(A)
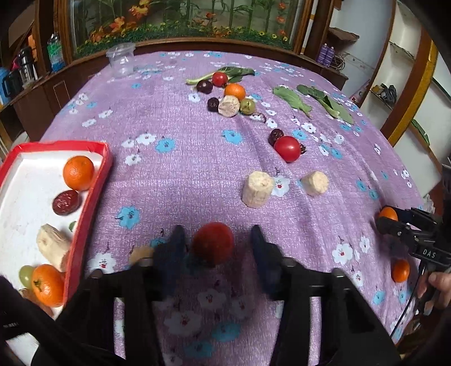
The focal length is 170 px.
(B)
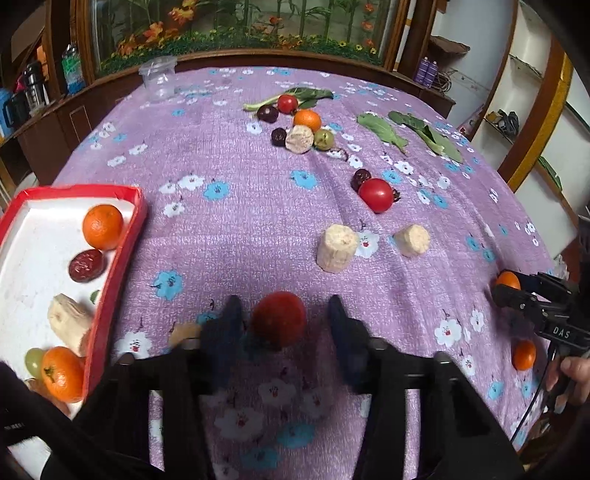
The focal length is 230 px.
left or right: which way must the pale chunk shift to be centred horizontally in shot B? right
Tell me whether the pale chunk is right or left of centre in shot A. left
